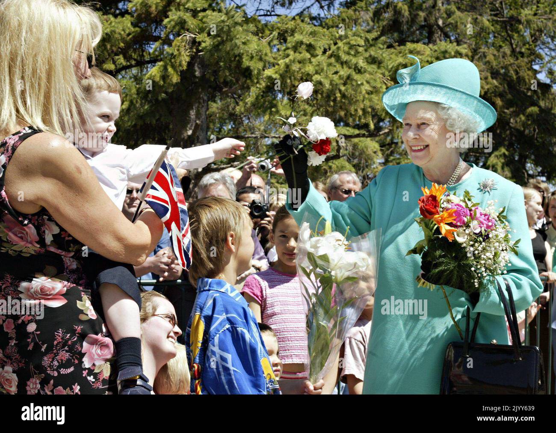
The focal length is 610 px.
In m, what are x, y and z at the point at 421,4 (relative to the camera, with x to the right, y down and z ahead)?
(3.37, -4.96, 14.29)

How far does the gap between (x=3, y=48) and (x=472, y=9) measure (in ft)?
48.1

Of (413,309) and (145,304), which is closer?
(413,309)

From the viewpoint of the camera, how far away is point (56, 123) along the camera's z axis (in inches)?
71.1

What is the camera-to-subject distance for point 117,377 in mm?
1893

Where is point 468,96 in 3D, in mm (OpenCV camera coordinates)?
(835, -525, 2682)

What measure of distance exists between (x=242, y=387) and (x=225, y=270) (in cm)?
51

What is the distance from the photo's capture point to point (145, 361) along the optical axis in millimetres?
2941

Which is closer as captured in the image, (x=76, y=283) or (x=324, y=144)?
(x=76, y=283)

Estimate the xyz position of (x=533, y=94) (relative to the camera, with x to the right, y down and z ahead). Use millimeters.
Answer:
(6095, -2907, 14586)

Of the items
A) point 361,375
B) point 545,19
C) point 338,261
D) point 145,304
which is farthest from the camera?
point 545,19

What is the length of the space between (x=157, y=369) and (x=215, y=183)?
2.11 meters

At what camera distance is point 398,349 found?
257 cm

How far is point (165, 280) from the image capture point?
161 inches

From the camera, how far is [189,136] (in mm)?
9297

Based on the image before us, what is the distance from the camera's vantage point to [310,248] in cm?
226

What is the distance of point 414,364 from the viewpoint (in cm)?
254

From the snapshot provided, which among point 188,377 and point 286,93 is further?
point 286,93

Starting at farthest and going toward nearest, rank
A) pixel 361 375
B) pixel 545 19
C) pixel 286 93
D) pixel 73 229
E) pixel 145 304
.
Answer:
1. pixel 545 19
2. pixel 286 93
3. pixel 361 375
4. pixel 145 304
5. pixel 73 229

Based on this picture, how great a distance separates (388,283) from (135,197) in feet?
7.84

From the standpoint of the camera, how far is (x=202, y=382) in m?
2.22

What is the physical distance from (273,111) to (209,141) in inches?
126

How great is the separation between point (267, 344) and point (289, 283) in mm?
791
